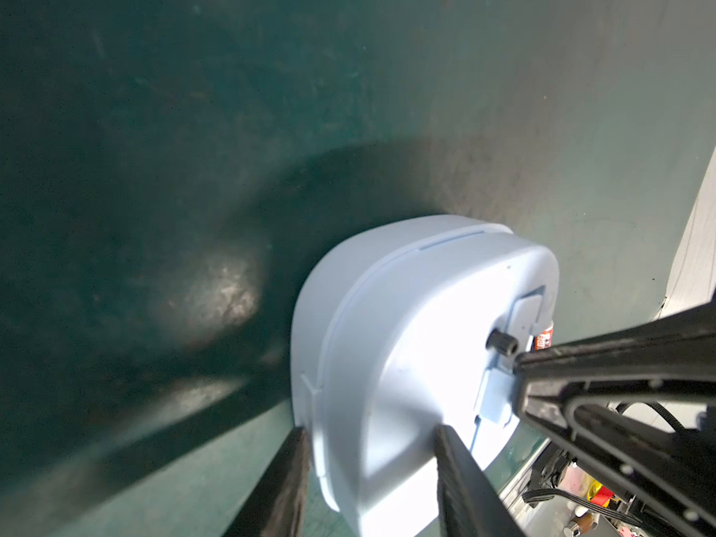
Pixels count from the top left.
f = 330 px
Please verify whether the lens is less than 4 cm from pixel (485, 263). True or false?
false

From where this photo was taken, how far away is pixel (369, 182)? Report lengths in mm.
93 mm

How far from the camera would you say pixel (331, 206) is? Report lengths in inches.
3.5 in

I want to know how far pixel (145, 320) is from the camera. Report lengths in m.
0.072 m

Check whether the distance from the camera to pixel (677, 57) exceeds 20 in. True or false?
false

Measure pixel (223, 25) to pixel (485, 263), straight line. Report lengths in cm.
7.4 cm

